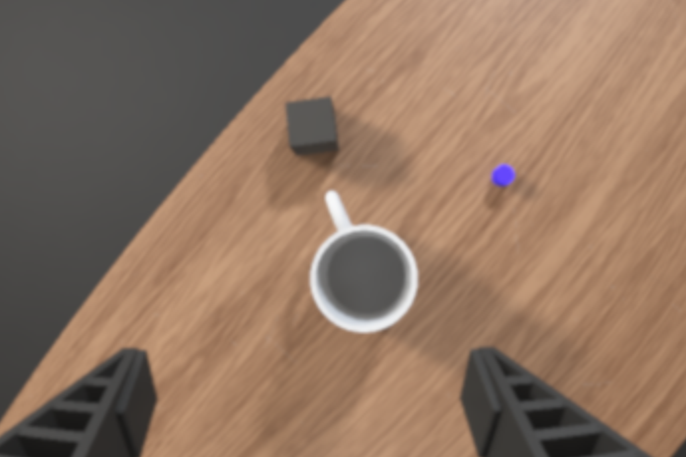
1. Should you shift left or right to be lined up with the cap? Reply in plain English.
For alignment with the cap, the direction of travel is right.
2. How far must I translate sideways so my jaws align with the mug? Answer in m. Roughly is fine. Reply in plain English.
Centering the tool tip on the mug calls for a sideways translation of 0.05 m right.
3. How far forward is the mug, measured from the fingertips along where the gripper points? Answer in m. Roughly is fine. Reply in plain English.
Along the gripper's pointing direction, the mug lies ahead of the fingertips by 0.32 m.
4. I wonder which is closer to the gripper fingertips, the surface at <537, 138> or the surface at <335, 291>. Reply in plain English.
Out of the surface at <537, 138> and the surface at <335, 291>, the TCP is closer to the surface at <335, 291>.
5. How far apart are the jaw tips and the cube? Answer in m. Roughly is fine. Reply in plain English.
The cube lies roughly 0.36 m from the fingertips.
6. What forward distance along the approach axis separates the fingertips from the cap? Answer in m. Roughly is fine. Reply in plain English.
Along the gripper's pointing direction, the cap lies ahead of the fingertips by 0.34 m.
